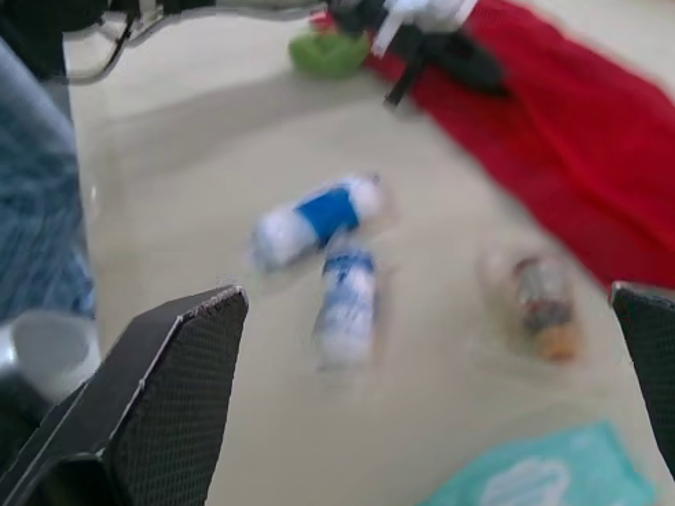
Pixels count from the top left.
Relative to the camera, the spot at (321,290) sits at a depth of 13 in.
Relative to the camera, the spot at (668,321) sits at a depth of 3 in.
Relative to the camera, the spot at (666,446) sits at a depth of 3 in.
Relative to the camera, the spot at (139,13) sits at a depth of 15 in.
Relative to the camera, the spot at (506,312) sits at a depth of 12 in.
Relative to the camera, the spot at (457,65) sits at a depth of 17 in.
